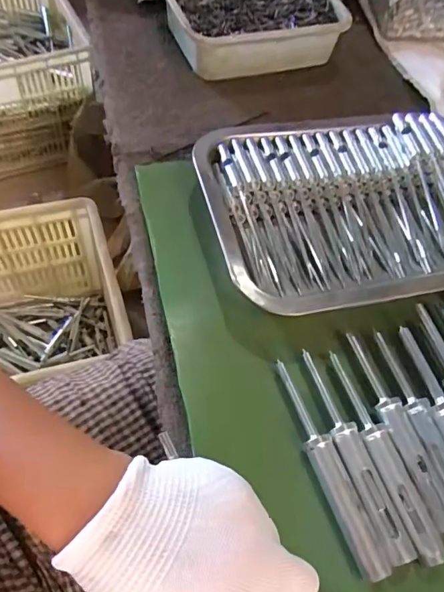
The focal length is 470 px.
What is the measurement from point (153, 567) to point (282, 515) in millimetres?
116

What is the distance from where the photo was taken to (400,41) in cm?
58.2

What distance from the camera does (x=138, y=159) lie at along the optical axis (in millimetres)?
454

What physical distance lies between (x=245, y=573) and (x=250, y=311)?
0.20m

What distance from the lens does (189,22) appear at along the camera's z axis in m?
0.50

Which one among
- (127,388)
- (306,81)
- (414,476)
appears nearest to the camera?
(414,476)

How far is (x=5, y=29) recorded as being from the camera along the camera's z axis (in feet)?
3.72

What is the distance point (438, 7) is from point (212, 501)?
588 mm

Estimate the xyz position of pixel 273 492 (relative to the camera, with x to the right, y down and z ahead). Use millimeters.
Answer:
(33, 129, 287)

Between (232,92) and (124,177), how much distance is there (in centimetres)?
15.6

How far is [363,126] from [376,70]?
0.15 metres

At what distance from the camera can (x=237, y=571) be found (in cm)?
19.6

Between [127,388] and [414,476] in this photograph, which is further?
[127,388]

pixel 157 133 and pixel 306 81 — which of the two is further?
pixel 306 81

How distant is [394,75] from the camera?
55.5 centimetres

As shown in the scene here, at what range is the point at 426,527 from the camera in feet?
0.89

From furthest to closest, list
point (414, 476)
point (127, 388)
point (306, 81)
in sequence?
point (306, 81), point (127, 388), point (414, 476)

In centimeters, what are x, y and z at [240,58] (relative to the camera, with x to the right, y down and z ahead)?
(1.8, -22.5, 51.0)

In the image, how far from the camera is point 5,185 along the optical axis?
118.1 centimetres

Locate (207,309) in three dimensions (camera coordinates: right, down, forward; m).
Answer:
(-0.011, 0.016, 0.361)

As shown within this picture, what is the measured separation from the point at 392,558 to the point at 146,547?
155 millimetres

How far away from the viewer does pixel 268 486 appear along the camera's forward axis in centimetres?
29.0

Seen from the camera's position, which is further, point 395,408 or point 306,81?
point 306,81
